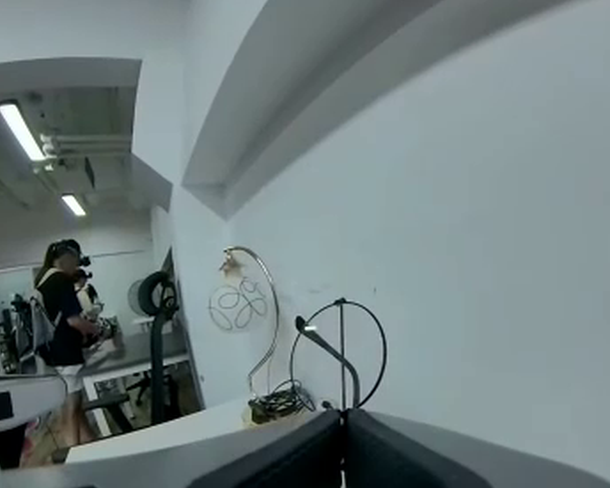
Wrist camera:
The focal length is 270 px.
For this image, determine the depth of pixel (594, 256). 5.9in.
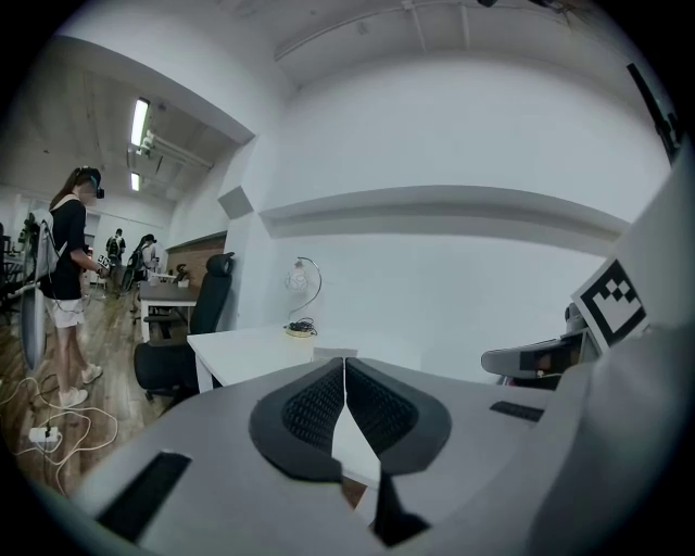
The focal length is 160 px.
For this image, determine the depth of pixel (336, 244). 35.3in.
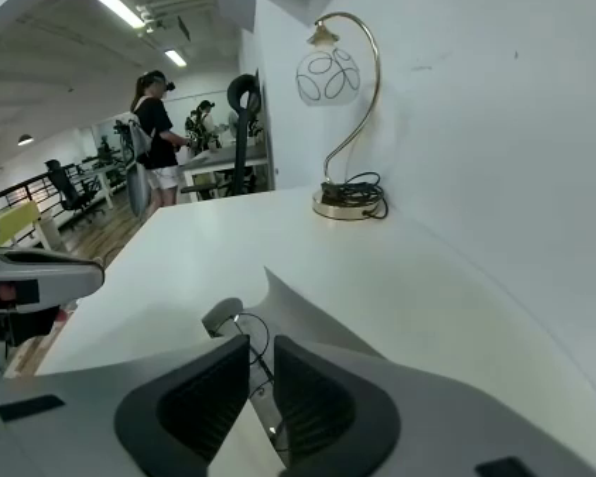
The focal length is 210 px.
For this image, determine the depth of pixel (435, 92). 11.0in.
